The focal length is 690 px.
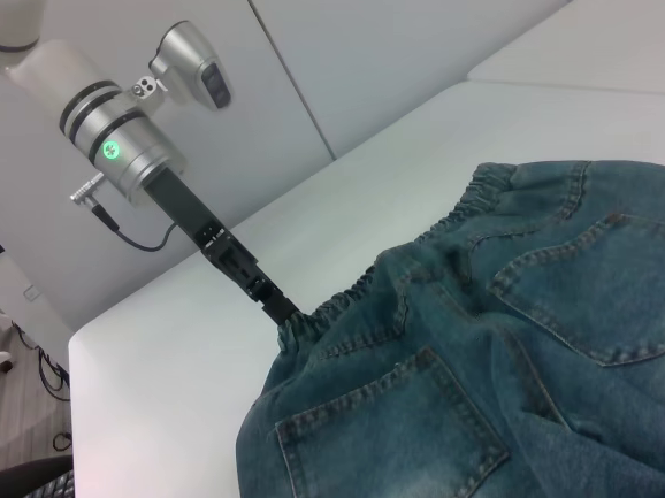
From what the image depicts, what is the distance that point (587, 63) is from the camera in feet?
2.401

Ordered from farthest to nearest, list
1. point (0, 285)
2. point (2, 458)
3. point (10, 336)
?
point (10, 336) > point (2, 458) > point (0, 285)

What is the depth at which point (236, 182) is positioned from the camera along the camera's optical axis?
82.9cm

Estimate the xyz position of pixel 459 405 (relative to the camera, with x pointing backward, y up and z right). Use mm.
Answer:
(-397, -89, 72)

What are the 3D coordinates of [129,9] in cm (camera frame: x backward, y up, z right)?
(-72.0, 24.6, -20.8)

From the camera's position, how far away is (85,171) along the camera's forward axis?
0.765m

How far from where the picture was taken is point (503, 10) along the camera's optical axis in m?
0.883

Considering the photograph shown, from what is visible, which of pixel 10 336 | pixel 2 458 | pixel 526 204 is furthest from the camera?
pixel 10 336

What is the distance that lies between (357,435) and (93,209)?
0.470m

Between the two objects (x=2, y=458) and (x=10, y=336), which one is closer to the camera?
(x=2, y=458)

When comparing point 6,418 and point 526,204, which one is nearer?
point 526,204

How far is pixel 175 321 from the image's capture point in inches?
27.54

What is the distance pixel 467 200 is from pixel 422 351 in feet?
0.584

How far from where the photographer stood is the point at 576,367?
365 millimetres

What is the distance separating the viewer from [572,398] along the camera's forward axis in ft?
1.141

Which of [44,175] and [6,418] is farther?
[6,418]

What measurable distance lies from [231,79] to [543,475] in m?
0.588

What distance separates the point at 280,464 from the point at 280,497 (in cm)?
2.6

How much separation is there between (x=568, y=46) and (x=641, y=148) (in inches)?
12.06

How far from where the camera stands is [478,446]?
366 mm

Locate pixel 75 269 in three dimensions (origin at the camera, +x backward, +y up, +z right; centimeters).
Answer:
(-80.8, -2.4, -29.7)

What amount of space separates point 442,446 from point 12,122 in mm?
565

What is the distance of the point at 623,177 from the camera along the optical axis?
0.494 m
